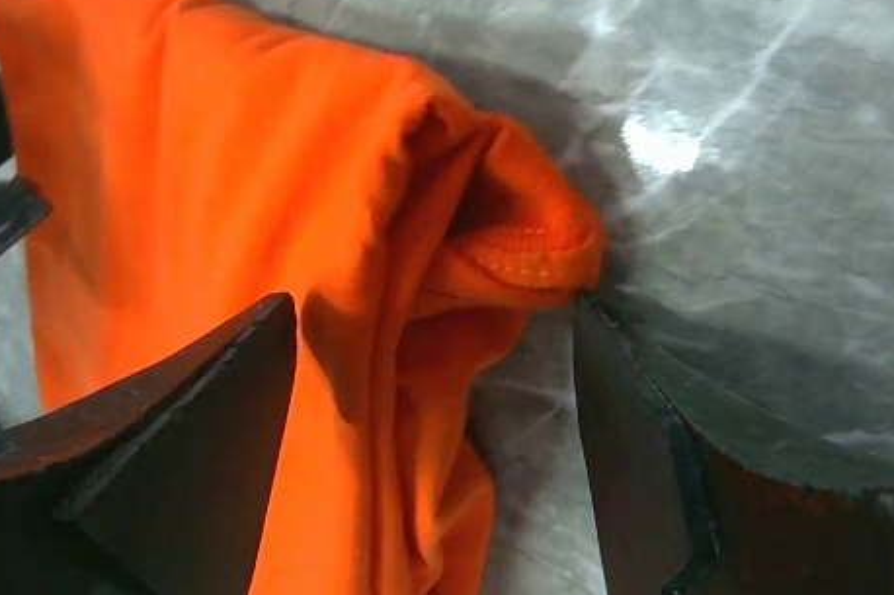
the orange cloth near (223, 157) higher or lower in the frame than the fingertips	higher
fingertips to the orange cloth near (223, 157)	6.0 cm
